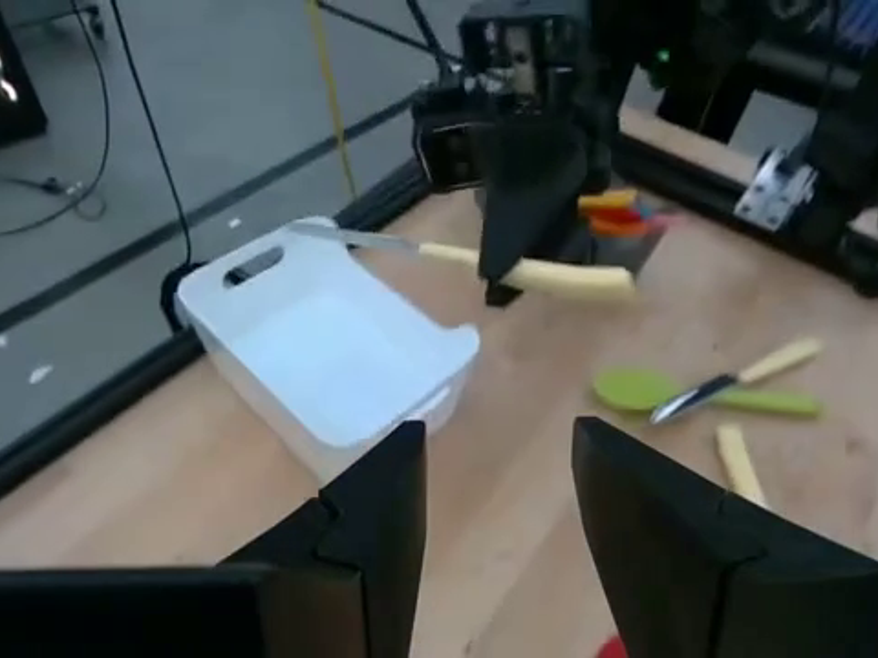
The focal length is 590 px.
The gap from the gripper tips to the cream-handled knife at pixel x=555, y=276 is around 178 millimetres.
